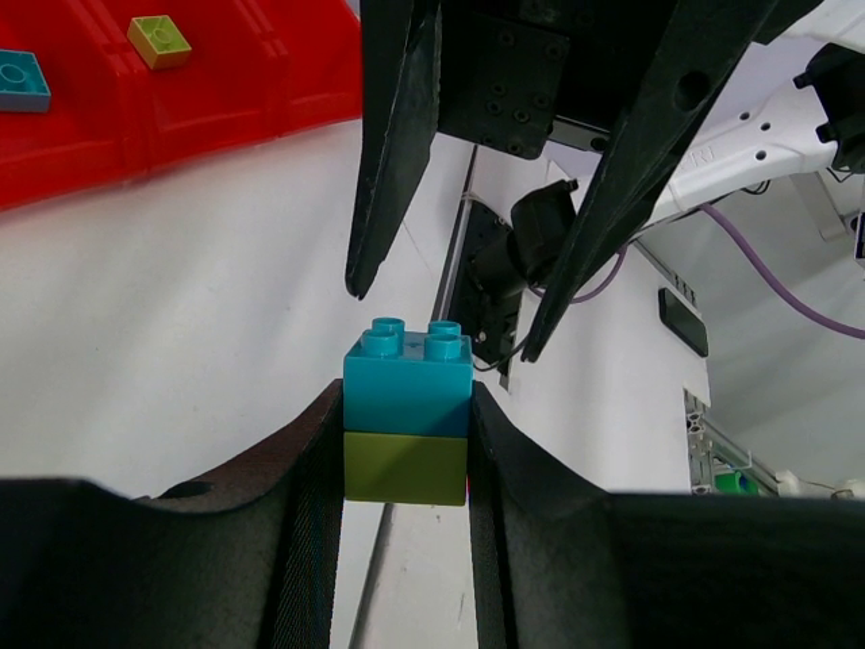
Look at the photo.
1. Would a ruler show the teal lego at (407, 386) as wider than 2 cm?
yes
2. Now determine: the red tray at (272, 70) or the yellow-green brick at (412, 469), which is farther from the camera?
It's the red tray.
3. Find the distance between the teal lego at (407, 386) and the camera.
About 126 mm.
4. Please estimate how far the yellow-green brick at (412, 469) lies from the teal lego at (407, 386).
22 mm
